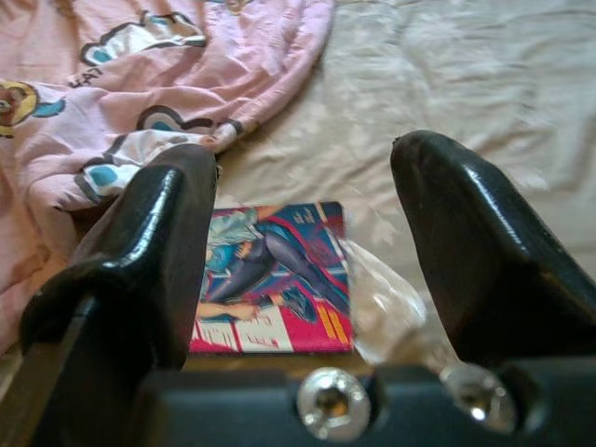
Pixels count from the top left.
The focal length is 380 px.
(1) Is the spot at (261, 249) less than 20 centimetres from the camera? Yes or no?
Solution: no
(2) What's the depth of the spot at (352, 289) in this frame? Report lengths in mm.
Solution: Approximately 343 millimetres.
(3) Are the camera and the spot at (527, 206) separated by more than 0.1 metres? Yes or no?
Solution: no
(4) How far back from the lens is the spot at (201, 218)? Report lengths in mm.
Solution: The depth is 81 millimetres.
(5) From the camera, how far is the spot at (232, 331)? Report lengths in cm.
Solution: 32.5 centimetres.
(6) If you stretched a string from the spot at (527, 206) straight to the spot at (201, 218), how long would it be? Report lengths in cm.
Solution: 6.2 centimetres or so.
